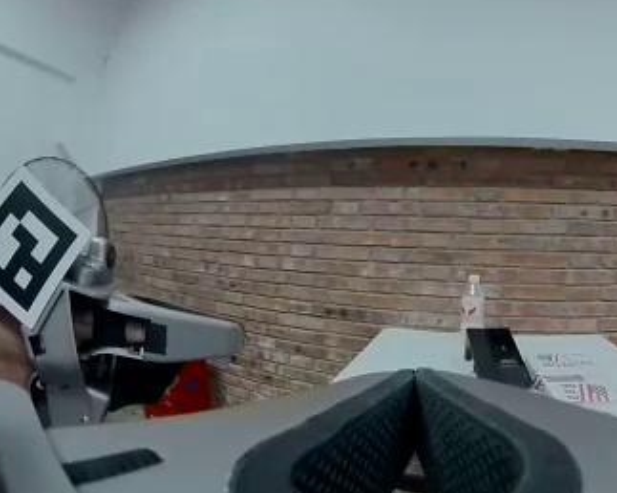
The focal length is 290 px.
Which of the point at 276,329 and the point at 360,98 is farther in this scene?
the point at 276,329

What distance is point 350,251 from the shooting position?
113.4 cm

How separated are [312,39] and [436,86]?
1.907ft

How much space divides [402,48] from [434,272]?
842mm

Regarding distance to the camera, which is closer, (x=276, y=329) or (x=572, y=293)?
(x=572, y=293)

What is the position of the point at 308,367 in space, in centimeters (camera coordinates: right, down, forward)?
(-1.9, 51.7, 123.4)

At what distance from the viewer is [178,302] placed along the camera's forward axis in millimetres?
1668

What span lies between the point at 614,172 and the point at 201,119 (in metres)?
1.782

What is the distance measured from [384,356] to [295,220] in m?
0.694

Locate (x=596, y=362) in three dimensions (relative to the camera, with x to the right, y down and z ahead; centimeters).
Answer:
(66.0, 30.7, 44.1)

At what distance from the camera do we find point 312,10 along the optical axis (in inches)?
42.12

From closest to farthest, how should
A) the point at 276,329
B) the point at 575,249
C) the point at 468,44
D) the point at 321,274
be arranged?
the point at 575,249 → the point at 468,44 → the point at 321,274 → the point at 276,329

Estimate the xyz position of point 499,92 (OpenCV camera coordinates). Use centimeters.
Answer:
(58.8, -51.5, 72.1)

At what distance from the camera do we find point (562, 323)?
0.722 meters

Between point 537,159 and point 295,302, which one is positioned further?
point 295,302

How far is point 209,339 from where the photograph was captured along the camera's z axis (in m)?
0.201

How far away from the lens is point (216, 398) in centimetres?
154.8

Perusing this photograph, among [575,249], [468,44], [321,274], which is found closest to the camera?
[575,249]

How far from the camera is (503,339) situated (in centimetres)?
58.4

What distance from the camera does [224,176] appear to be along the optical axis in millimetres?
1484

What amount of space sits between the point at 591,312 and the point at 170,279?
2.014 meters

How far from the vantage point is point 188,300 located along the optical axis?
1.622 meters

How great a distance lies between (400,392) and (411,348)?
32.50 inches
